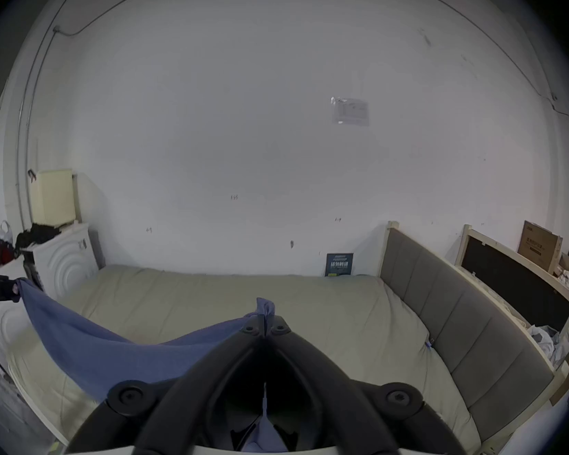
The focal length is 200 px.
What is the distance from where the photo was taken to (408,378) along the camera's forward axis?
0.427 metres

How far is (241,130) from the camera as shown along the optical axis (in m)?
0.987

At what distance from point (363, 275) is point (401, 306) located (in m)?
0.383

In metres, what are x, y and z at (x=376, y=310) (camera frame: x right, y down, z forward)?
(0.431, 0.376, 0.786)

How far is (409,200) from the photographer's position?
109.1 centimetres

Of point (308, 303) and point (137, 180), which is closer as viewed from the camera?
point (308, 303)

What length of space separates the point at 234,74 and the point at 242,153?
0.504m

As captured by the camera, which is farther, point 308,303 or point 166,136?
point 166,136

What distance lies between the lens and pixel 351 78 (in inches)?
35.44

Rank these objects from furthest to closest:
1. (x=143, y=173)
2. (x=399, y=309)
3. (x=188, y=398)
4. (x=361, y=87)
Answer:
(x=143, y=173) > (x=361, y=87) > (x=399, y=309) > (x=188, y=398)

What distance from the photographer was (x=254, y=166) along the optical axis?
41.09 inches

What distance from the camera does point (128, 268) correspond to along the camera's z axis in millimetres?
1068

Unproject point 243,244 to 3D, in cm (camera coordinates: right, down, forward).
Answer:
(-24.9, 10.1, 115.9)

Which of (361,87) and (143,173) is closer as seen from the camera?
(361,87)

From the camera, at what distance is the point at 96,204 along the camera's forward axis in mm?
1060

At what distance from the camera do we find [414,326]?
2.041 ft

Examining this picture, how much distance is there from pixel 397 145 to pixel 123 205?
186.7 centimetres

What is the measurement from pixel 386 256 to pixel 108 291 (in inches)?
65.62

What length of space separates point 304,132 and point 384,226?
2.429 ft

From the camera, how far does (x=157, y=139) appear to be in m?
0.972

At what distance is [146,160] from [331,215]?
1.221 m

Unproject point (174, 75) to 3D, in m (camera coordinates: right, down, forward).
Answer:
(-0.671, -0.987, 0.857)

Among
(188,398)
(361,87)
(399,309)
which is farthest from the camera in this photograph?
(361,87)
